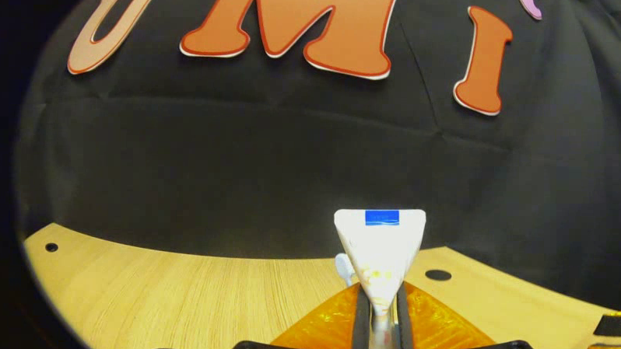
Query: What's the depth of pixel <201, 280> in this frame?
Result: 38.4 cm
Query: Out of pixel <519, 156> and pixel <444, 345>, which one is the farther away?
Result: Pixel <519, 156>
Query: Could you estimate how far pixel <447, 130> is from the camera?
Result: 46.4 cm
Query: What's the distance from my viewpoint to pixel <306, 253>?
Result: 49.4 cm
Query: Tell me the distance from the camera to pixel <233, 243>.
Result: 46.0 cm
Query: How far back from the lens is pixel <440, 264>?
Result: 49.2 cm
Query: what's the real distance pixel <201, 280> to pixel <444, 345>
Result: 43.1 cm
Query: Give me the direct distance from pixel <440, 264> to pixel <447, 130>.
Result: 35.9 cm
